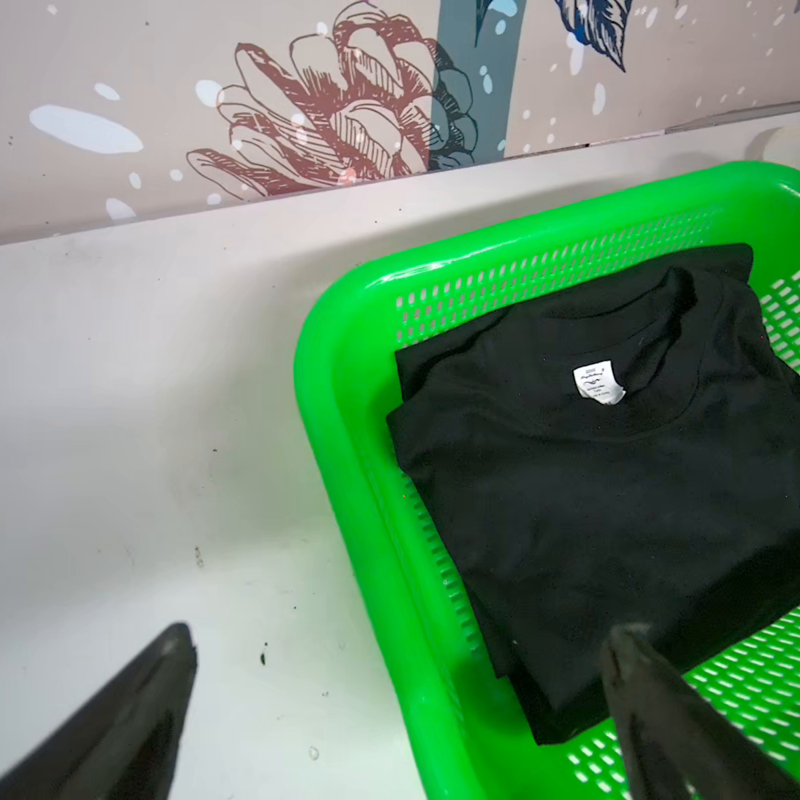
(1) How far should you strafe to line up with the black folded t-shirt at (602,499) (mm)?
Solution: right: 111 mm
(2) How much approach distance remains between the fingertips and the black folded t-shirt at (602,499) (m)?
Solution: 0.139 m
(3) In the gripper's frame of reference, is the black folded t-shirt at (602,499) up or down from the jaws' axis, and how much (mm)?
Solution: down: 77 mm
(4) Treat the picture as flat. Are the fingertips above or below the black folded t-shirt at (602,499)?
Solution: below
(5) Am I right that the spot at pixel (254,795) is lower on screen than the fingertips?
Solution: yes
